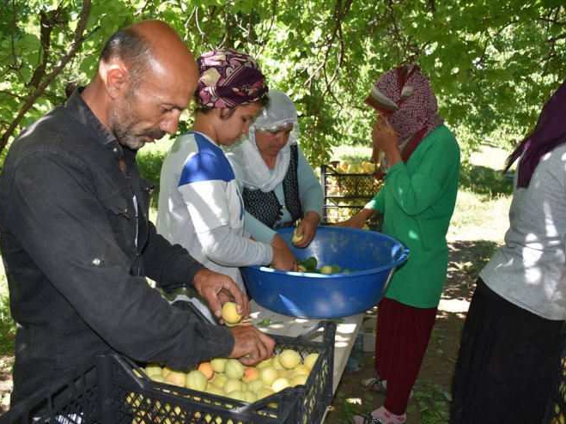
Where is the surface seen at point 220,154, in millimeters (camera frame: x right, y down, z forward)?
(-271, -246, 2198)

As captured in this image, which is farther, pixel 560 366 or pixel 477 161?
pixel 477 161

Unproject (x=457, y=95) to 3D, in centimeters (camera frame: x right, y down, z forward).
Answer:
(361, -241, 1067)

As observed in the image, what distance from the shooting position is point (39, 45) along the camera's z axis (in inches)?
118

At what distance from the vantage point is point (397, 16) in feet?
20.3

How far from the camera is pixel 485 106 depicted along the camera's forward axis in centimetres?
619

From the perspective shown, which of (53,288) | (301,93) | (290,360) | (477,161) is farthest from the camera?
(477,161)

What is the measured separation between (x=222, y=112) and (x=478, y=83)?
9.88 feet

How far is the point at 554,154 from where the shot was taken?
77.6 inches

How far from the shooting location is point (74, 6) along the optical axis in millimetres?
4533

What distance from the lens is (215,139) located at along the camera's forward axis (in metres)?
2.31

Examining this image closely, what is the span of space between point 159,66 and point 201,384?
3.13 ft

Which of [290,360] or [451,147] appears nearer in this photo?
[290,360]

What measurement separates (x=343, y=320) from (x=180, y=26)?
93.6 inches

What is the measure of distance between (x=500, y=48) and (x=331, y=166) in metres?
7.80

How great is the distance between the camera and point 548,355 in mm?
2204

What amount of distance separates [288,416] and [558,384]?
110 cm

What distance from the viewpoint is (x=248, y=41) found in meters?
5.37

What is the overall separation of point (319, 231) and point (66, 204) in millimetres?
1854

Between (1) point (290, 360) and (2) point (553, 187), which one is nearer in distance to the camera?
(1) point (290, 360)

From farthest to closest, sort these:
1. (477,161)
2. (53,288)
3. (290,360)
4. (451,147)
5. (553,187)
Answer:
(477,161) > (451,147) > (553,187) > (290,360) > (53,288)

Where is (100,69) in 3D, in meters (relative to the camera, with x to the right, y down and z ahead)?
(-0.55, -0.43, 1.53)

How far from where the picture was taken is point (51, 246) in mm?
1229
